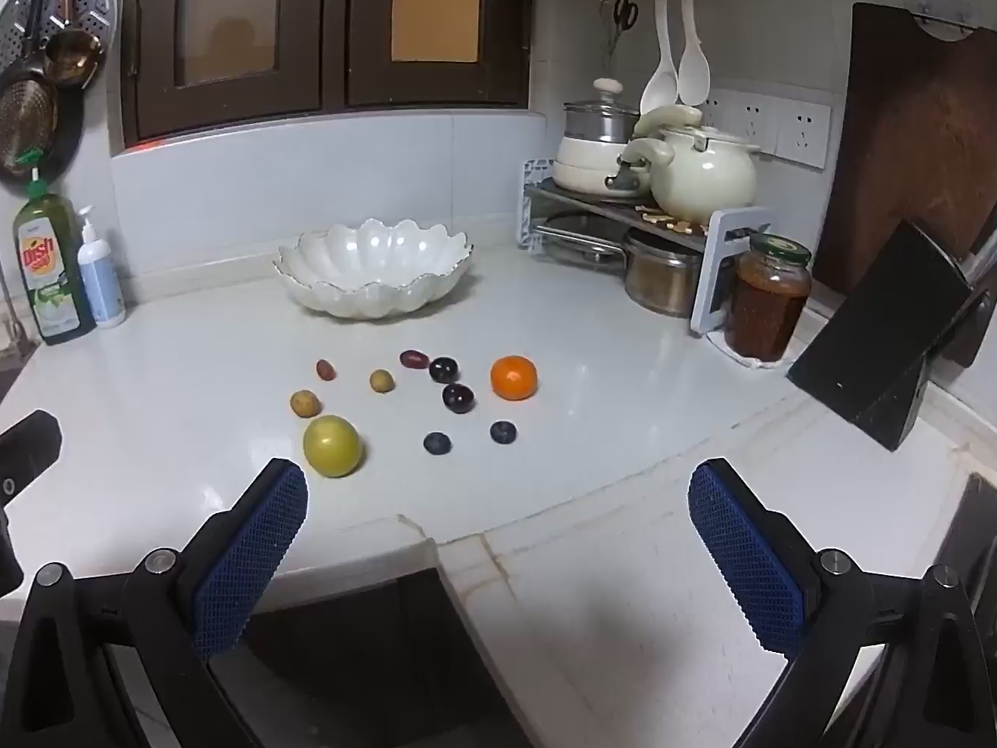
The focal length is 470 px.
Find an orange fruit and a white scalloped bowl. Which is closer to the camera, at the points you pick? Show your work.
Orange fruit: at (514, 377), depth ≈ 43.3 cm
White scalloped bowl: at (368, 271), depth ≈ 70.9 cm
Depths: 43.3 < 70.9
Answer: orange fruit
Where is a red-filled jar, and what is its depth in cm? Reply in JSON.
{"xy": [770, 295], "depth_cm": 47.4}
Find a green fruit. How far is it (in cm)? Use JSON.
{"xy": [330, 438], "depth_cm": 32.9}
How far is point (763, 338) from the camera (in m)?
0.498
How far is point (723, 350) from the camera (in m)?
0.538
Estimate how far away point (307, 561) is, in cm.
26.6
